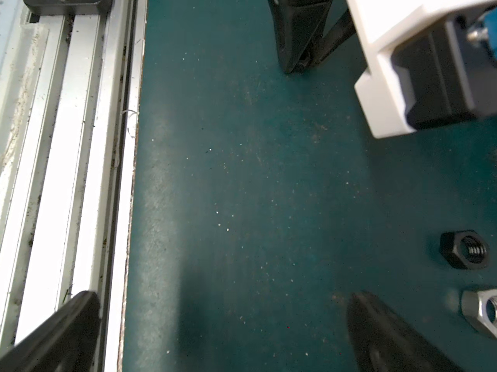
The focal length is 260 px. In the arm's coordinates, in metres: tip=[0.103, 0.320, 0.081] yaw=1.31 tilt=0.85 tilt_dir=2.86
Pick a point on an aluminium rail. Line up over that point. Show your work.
Aluminium rail: at (81, 134)
Where the gripper would land: (215, 293)
Offset right in the image ≈ -0.101 m
Offset up in the image ≈ 0.098 m
Image right, in the arm's axes = (cos(yaw), sin(yaw)) = (cos(1.31), sin(1.31)) = (0.258, 0.966)
Image up, in the arm's axes = (-sin(yaw), cos(yaw)) = (-0.966, 0.258)
Move = offset right · image right + offset up · image up = -0.101 · (0.258, 0.966) + 0.098 · (-0.966, 0.258) = (-0.121, -0.072) m
New position = tip + move = (0.103, 0.320) + (-0.121, -0.072) = (-0.018, 0.248) m
Distance to move = √((-0.121)² + (-0.072)²) = 0.141 m
Lined up before moving (within 0.02 m)? 0.141 ≥ 0.02, so no
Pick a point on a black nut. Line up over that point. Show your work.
Black nut: at (465, 248)
Where the gripper would land: (215, 293)
Offset right in the image ≈ 0.162 m
Offset up in the image ≈ 0.027 m
Image right, in the arm's axes = (cos(yaw), sin(yaw)) = (cos(1.31), sin(1.31)) = (0.258, 0.966)
Image up, in the arm's axes = (-sin(yaw), cos(yaw)) = (-0.966, 0.258)
Move = offset right · image right + offset up · image up = 0.162 · (0.258, 0.966) + 0.027 · (-0.966, 0.258) = (0.016, 0.163) m
New position = tip + move = (0.103, 0.320) + (0.016, 0.163) = (0.119, 0.483) m
Distance to move = √(0.016² + 0.163²) = 0.164 m
Lined up before moving (within 0.02 m)? 0.164 ≥ 0.02, so no
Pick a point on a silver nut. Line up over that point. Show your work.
Silver nut: at (493, 313)
Where the gripper would land: (215, 293)
Offset right in the image ≈ 0.170 m
Offset up in the image ≈ -0.008 m
Image right, in the arm's axes = (cos(yaw), sin(yaw)) = (cos(1.31), sin(1.31)) = (0.258, 0.966)
Image up, in the arm's axes = (-sin(yaw), cos(yaw)) = (-0.966, 0.258)
Move = offset right · image right + offset up · image up = 0.170 · (0.258, 0.966) + (-0.008) · (-0.966, 0.258) = (0.052, 0.162) m
New position = tip + move = (0.103, 0.320) + (0.052, 0.162) = (0.155, 0.482) m
Distance to move = √(0.052² + 0.162²) = 0.170 m
Lined up before moving (within 0.02 m)? 0.170 ≥ 0.02, so no
